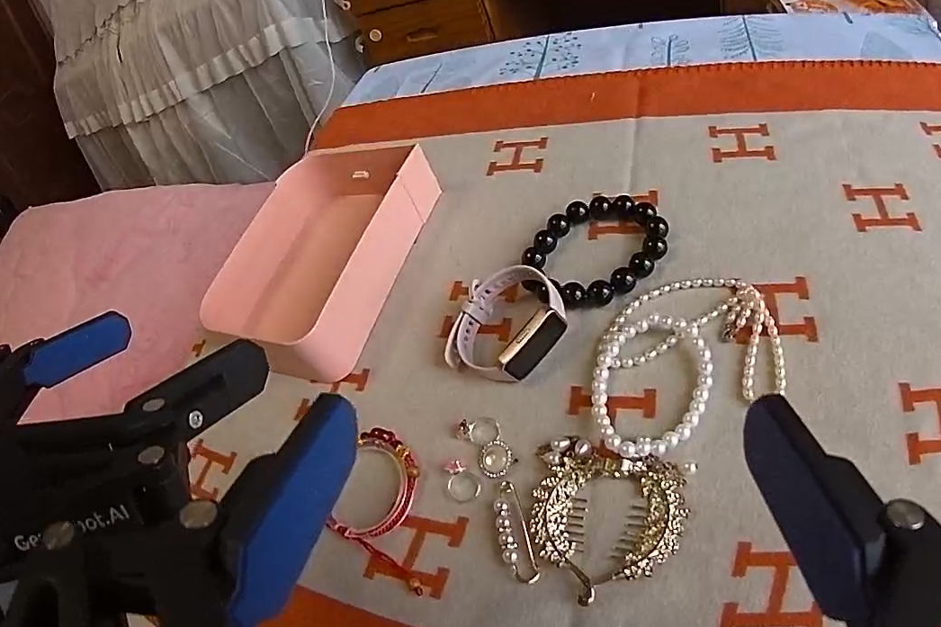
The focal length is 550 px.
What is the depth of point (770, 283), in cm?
29.7
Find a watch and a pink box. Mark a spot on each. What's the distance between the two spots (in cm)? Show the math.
Watch: at (546, 328), depth ≈ 29.3 cm
Pink box: at (311, 272), depth ≈ 40.1 cm
Offset in the image plane ≈ 18.6 cm
Depth offset = 40.1 − 29.3 = 10.8 cm
Total distance = √(offset in the image plane² + depth offset²) = √(18.6² + 10.8²) = 21.5 cm
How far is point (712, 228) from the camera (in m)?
0.336
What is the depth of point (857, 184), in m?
0.328
